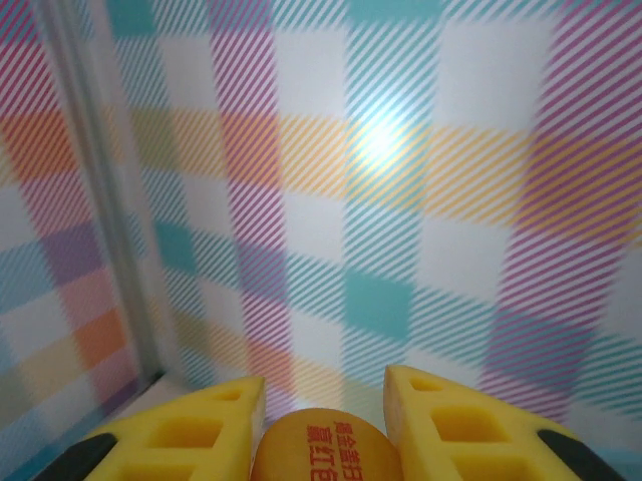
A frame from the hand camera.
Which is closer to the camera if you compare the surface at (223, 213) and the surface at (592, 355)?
surface at (592, 355)

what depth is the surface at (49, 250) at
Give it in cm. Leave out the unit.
59.7

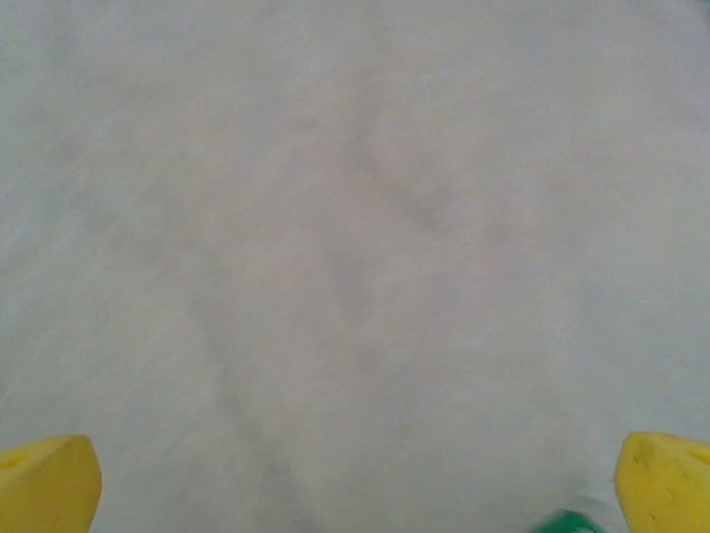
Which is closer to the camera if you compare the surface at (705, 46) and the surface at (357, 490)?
surface at (357, 490)

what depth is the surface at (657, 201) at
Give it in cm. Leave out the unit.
28.1

